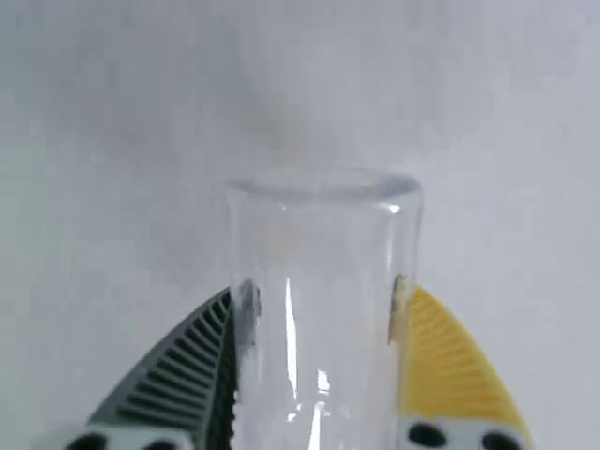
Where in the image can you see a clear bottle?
(323, 235)

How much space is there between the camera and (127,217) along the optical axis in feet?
0.529

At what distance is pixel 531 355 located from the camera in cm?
19.2

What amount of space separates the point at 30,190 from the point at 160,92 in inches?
2.42

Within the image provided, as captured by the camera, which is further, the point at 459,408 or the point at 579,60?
the point at 579,60

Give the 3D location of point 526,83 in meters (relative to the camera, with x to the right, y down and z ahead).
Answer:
(0.081, -0.051, 0.153)

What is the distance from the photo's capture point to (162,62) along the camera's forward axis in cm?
14.6

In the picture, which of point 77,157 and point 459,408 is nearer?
point 459,408

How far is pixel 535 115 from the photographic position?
15.7cm

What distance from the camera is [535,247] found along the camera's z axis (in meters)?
0.173

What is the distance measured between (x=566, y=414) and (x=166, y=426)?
0.680 ft

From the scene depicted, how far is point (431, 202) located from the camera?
165 mm

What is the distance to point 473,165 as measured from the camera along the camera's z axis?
16.1cm

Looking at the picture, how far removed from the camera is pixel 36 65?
0.475ft

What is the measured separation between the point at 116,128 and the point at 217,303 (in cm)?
8.0

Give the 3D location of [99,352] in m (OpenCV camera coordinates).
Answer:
(-0.085, 0.054, 0.180)

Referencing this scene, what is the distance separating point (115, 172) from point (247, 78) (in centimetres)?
5.9
